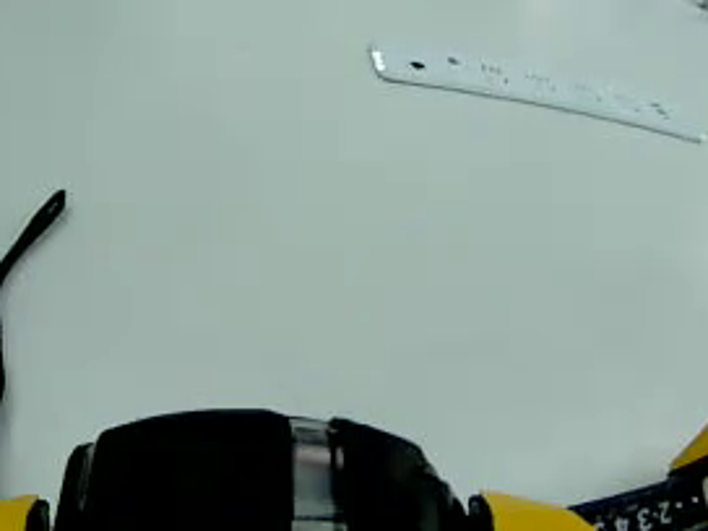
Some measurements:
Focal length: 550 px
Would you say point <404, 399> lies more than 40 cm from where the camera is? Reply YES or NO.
NO.

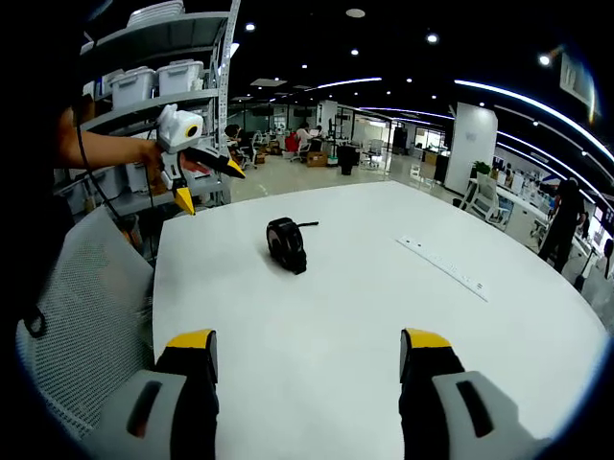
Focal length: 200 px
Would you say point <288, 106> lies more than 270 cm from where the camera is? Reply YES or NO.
YES.

